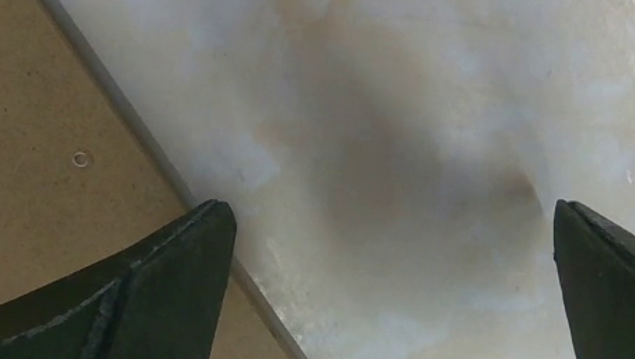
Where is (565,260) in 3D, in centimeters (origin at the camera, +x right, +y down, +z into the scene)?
(5.8, 1.9, 13.8)

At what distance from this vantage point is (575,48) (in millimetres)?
141

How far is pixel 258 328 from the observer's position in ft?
0.54

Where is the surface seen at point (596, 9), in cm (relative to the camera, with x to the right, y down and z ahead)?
(6.8, -4.1, 13.8)

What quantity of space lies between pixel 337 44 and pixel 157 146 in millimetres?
50

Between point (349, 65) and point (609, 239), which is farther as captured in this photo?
point (349, 65)

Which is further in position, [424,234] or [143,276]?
[424,234]

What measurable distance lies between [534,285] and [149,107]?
0.11 m

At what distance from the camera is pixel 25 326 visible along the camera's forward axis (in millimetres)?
82

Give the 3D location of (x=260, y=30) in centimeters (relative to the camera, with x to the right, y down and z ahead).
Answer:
(-1.3, -3.5, 14.4)

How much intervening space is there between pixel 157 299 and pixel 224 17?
0.07 meters

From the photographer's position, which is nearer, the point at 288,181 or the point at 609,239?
the point at 609,239

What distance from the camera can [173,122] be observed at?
0.15 meters

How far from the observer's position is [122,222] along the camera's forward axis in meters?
0.16

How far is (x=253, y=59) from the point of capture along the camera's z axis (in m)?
0.14

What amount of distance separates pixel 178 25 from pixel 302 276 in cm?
6.9

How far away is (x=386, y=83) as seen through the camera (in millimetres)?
145

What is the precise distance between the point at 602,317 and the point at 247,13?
0.333 feet

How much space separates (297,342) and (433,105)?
2.84 inches

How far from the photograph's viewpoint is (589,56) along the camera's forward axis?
0.463 feet

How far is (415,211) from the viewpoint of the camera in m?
0.15
